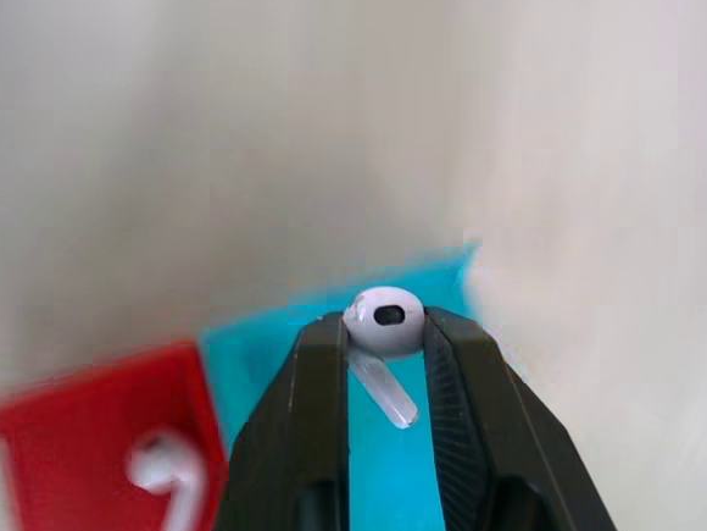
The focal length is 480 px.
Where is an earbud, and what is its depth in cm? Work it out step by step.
Location: (163, 462)
Endpoints: (147, 437), (197, 522)
Apparent size = √((197 - 147)² + (522 - 437)²) = 99 px
Real size ≈ 2.7 cm
Distance from the camera = focal length · real size / apparent size = 480 · 2.7 / 99 = 13.1 cm
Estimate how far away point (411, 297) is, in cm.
9.9
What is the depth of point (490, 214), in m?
0.158
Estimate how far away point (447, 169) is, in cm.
16.1
